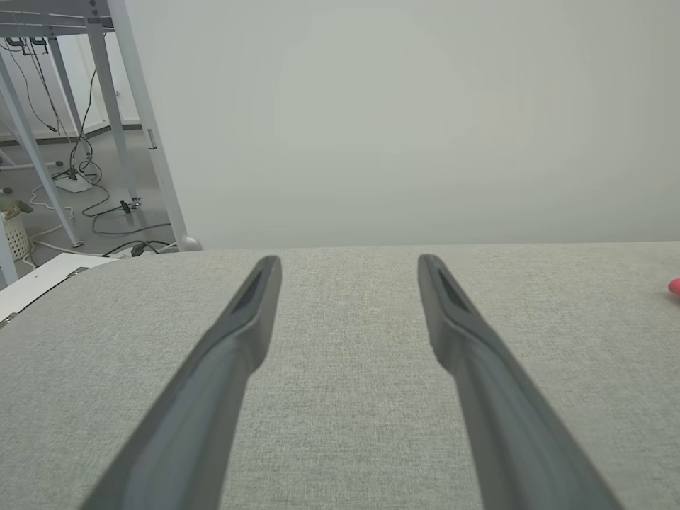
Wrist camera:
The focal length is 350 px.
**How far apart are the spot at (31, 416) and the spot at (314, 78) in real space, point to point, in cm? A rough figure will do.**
roughly 50 centimetres

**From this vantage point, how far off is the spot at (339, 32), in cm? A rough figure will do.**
I'd say 47 centimetres.

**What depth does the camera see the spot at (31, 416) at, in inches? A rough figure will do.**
Looks like 9 inches.

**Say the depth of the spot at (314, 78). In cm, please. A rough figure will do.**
Maybe 51 centimetres.

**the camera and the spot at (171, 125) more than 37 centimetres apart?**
yes

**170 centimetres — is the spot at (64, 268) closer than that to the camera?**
yes

